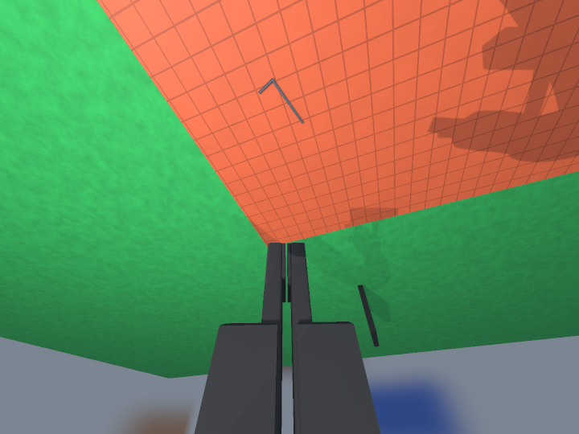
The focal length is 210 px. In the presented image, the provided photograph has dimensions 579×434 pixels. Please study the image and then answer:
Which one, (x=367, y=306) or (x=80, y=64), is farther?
(x=367, y=306)

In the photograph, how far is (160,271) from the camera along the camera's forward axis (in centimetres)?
169.1

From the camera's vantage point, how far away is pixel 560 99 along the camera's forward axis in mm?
310

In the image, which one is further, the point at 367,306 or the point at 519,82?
the point at 367,306

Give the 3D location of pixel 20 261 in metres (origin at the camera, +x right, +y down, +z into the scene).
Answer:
(-2.060, 0.342, 1.571)

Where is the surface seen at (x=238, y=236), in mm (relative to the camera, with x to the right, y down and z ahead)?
(-352, 136, 1416)

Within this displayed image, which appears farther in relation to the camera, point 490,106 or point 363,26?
point 490,106

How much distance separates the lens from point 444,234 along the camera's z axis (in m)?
1.433

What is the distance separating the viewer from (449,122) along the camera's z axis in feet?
1.083

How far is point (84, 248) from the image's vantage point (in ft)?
4.850

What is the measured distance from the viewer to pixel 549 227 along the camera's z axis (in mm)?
1405

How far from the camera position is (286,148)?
355 millimetres

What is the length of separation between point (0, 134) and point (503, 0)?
5.569ft

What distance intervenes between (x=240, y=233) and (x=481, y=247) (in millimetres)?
1779

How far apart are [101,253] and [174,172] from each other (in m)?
1.043

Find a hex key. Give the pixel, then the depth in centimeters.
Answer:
(283, 95), 29.7 centimeters

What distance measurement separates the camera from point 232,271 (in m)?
1.708

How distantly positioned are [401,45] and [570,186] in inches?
67.45
